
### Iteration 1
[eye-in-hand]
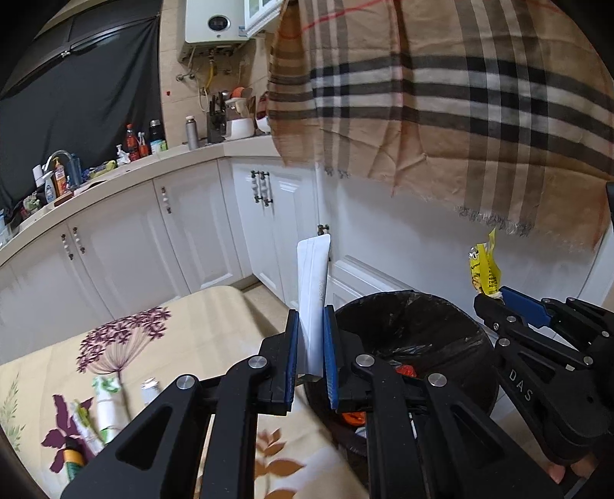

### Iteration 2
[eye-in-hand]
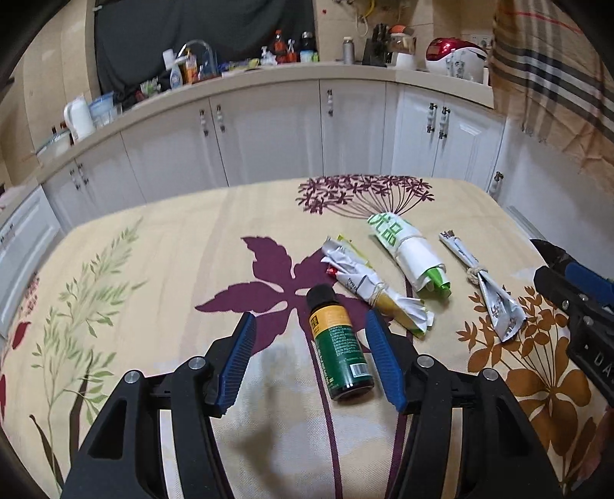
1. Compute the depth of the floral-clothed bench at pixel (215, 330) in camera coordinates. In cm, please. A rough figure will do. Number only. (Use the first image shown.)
24
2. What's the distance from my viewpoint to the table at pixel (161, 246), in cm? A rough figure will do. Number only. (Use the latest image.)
22
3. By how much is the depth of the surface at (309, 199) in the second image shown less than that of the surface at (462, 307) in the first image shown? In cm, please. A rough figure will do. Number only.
10
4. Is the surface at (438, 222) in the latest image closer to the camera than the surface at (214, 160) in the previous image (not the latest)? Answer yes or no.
yes
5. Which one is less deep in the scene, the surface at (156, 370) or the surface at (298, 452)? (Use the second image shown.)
surface at (298, 452)
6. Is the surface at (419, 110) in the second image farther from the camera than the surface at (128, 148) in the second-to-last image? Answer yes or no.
no
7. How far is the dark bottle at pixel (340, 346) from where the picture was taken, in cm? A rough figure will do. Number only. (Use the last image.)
11
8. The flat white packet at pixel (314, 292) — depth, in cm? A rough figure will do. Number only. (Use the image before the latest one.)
13
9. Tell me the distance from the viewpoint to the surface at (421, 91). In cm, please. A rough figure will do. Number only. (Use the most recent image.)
65
